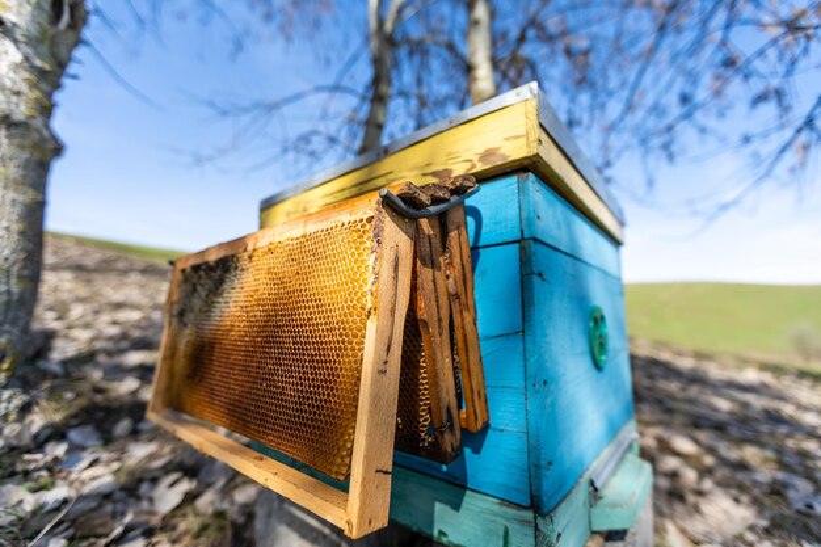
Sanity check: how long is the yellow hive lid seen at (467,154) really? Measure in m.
0.495 m.
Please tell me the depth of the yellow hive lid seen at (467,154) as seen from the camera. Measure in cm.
62.0 cm.
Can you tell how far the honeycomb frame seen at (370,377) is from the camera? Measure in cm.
43.4 cm.
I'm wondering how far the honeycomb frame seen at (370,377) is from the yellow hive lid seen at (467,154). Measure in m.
0.356 m.
